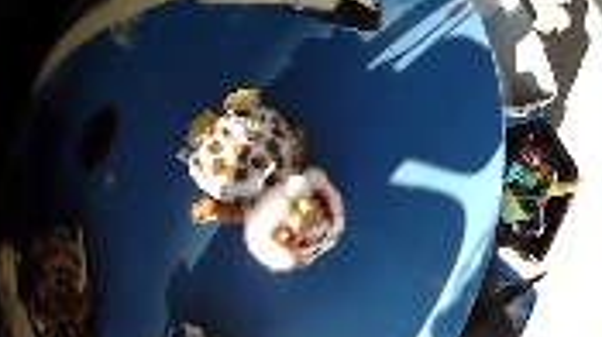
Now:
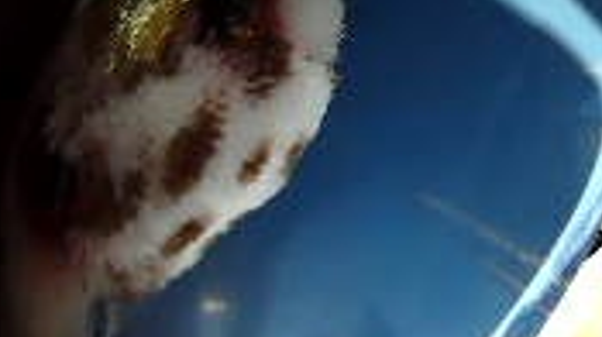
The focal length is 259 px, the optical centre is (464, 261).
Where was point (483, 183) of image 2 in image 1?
[403, 251]
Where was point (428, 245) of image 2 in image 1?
[384, 275]
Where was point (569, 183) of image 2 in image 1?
[450, 246]
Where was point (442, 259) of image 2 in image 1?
[390, 281]
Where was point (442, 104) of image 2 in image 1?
[383, 225]
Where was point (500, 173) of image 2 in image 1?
[410, 246]
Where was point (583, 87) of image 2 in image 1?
[447, 202]
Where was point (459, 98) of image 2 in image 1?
[389, 222]
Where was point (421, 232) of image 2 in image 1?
[380, 270]
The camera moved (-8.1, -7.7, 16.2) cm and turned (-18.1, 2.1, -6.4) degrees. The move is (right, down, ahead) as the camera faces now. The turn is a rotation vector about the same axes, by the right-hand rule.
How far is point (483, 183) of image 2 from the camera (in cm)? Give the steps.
Match in image 1: (403, 251)
Lens distortion: small
With the camera's turn undone = (403, 251) rotated by (18.1, -2.1, 6.4) degrees = (395, 157)
Shift in x = 395 − 483 = -88 px
Pixels from centre = 395 − 464 = -69 px
Depth = (focal length × move right − pixels from centre × move ahead) / shift = (259 × (-8.1) − (-69) × 16.2) / (-88) = (-2097.9 − (-1117.8)) / (-88) = -980.1 / (-88) = 11.1 cm
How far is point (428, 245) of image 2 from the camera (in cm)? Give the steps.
Match in image 1: (384, 275)
Lens distortion: small
With the camera's turn undone = (384, 275) rotated by (18.1, -2.1, 6.4) degrees = (374, 181)
Shift in y = 181 − 245 = -64 px
Pixels from centre = 181 − 261 = -80 px
Depth = (focal length × move down − pixels from centre × move ahead) / shift = (259 × (-7.7) − (-80) × 16.2) / (-64) = (-1994.3 − (-1296)) / (-64) = -698.3 / (-64) = 10.9 cm
